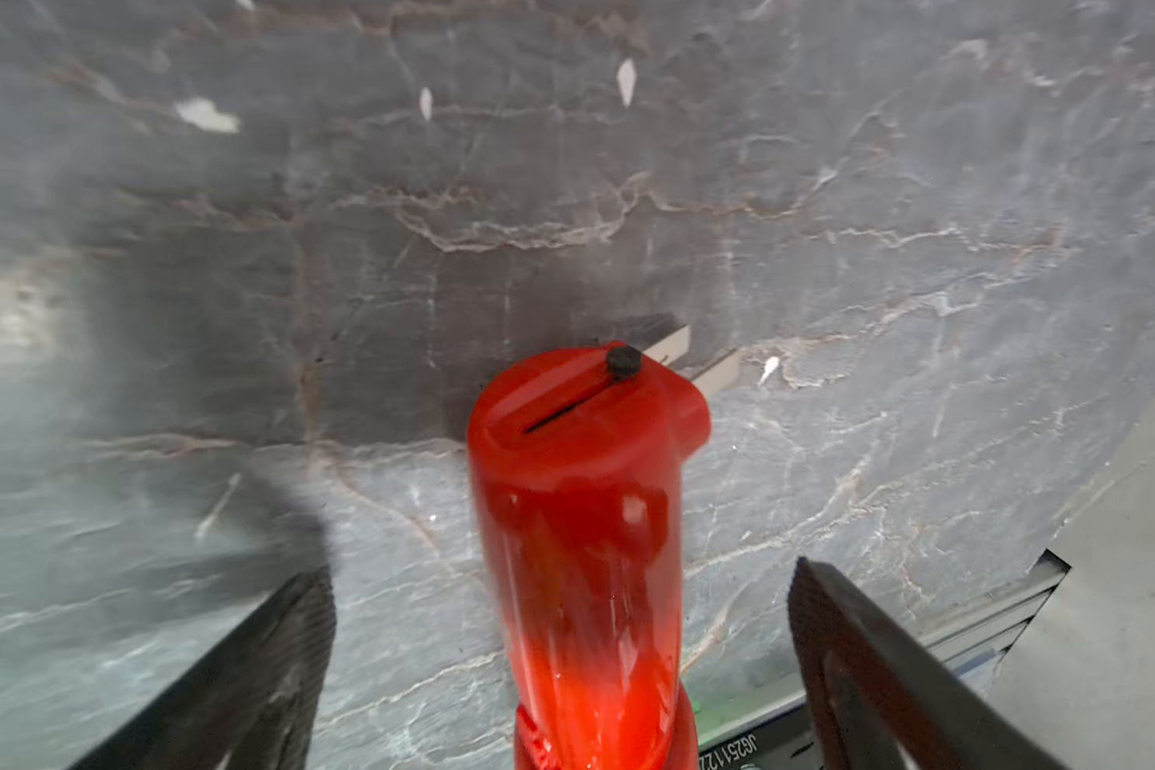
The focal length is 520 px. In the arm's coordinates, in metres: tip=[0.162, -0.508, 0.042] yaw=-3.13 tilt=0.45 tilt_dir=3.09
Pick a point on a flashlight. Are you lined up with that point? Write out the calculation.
Flashlight: at (577, 523)
Going straight down, the gripper lands at: (565, 603)
Error right in the image: about -0.002 m
Error up in the image: about 0.028 m
Image right, in the arm's axes = (cos(yaw), sin(yaw)) = (cos(-3.13), sin(-3.13)) = (-1.000, -0.012)
Image up, in the arm's axes = (-sin(yaw), cos(yaw)) = (0.012, -1.000)
Move = error right * image right + error up * image up = -0.002 * (-1.000, -0.012) + 0.028 * (0.012, -1.000) = (0.002, -0.028) m
Goal = tip + move = (0.162, -0.508) + (0.002, -0.028) = (0.164, -0.536) m
Length of the move = sqrt(0.002^2 + (-0.028)^2) = 0.028 m
Lined up (within 0.02 m)? 0.028 >= 0.02, so no
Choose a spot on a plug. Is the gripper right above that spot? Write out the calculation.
Plug: at (670, 343)
Going straight down, the gripper lands at: (565, 603)
Error right in the image: about 0.035 m
Error up in the image: about 0.031 m
Image right, in the arm's axes = (cos(yaw), sin(yaw)) = (cos(-3.13), sin(-3.13)) = (-1.000, -0.012)
Image up, in the arm's axes = (-sin(yaw), cos(yaw)) = (0.012, -1.000)
Move = error right * image right + error up * image up = 0.035 * (-1.000, -0.012) + 0.031 * (0.012, -1.000) = (-0.035, -0.031) m
Goal = tip + move = (0.162, -0.508) + (-0.035, -0.031) = (0.127, -0.539) m
Length of the move = sqrt((-0.035)^2 + (-0.031)^2) = 0.047 m
Lined up (within 0.02 m)? 0.047 >= 0.02, so no
